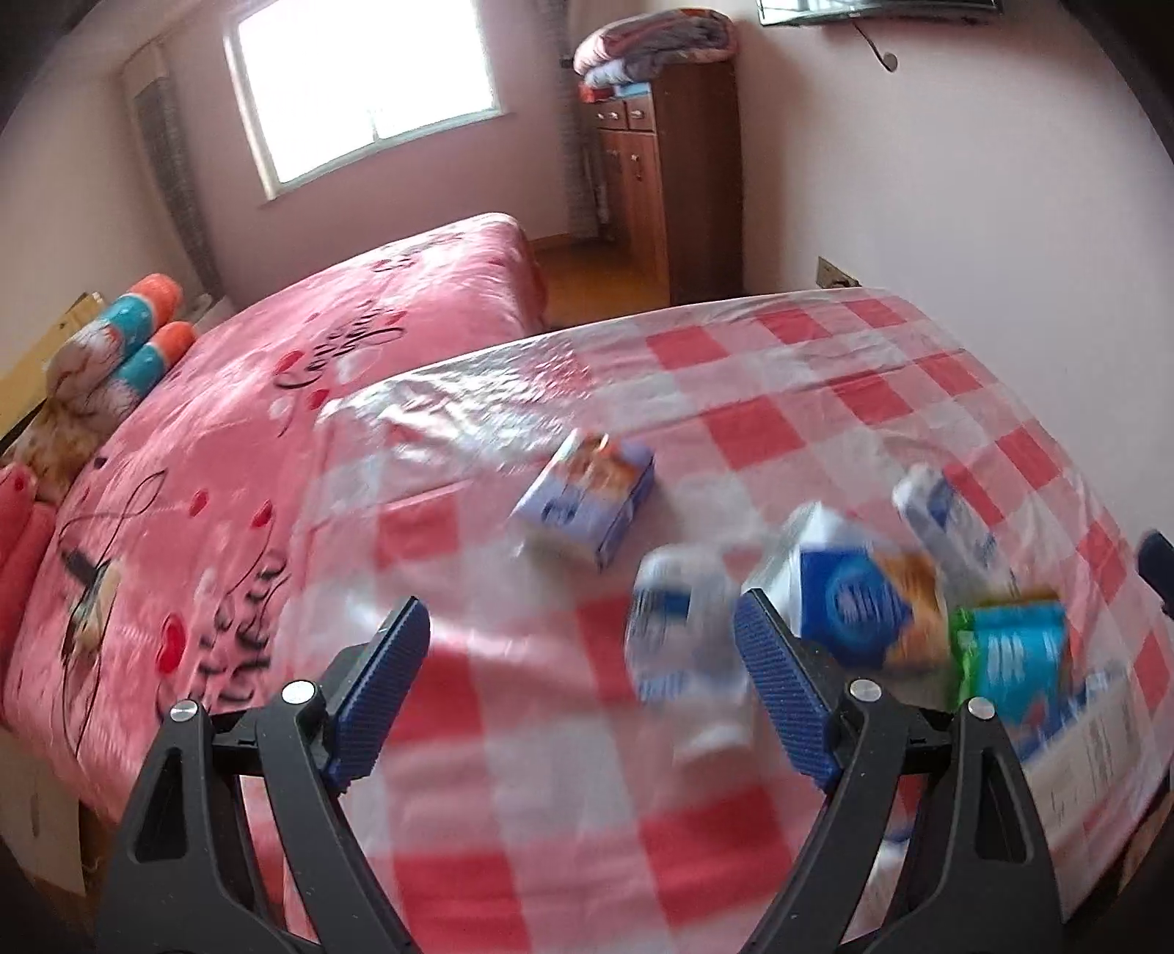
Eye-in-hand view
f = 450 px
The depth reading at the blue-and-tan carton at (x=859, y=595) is 15.7 centimeters.
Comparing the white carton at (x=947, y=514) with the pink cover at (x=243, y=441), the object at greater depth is the pink cover.
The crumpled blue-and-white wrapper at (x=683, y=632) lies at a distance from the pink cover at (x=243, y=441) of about 75.5 centimeters.
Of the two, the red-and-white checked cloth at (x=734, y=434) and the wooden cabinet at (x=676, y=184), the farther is the wooden cabinet.
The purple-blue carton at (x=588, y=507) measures 5.7 centimeters across.
